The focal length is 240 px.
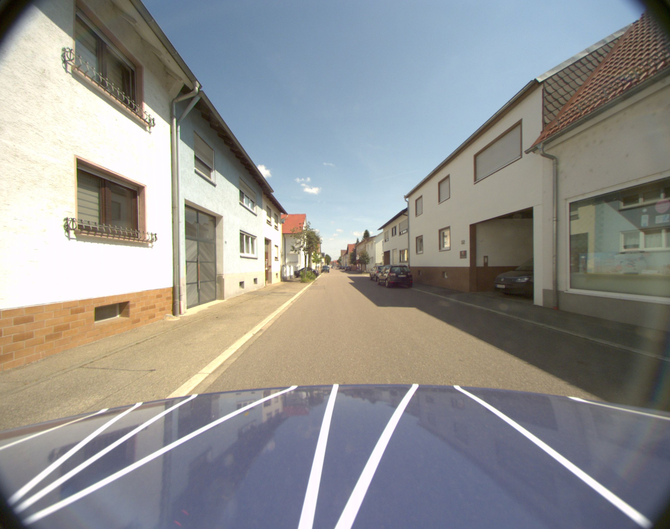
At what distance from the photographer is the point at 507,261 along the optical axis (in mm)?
11714

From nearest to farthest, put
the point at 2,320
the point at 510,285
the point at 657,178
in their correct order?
the point at 2,320 < the point at 657,178 < the point at 510,285

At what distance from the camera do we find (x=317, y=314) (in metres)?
8.08

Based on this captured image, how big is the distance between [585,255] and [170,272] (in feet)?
39.4

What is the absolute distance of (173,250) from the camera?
662 centimetres

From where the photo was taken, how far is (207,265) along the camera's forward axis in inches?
366

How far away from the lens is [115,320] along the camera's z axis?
16.9 feet

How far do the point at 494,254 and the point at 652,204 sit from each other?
516cm

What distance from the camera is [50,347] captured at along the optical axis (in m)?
3.81

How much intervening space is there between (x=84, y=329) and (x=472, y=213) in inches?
542

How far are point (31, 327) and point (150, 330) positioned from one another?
2.32 m

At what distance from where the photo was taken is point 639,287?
17.5 ft

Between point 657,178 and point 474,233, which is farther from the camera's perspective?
point 474,233

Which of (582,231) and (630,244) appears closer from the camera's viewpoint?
(630,244)

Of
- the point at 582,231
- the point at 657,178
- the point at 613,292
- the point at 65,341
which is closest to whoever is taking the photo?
the point at 65,341

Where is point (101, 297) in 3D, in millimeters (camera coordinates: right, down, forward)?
(-4677, 607, 4691)

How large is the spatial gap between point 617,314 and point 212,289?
494 inches

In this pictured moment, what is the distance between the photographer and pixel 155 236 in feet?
20.1

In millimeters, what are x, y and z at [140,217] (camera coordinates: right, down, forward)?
(-4716, -1196, 5669)

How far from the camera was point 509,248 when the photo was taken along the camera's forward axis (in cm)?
1171

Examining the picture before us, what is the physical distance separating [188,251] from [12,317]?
192 inches

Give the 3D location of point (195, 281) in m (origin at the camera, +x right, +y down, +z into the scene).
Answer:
(-5.05, 0.51, 8.46)

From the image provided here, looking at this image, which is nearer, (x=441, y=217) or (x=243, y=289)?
(x=243, y=289)
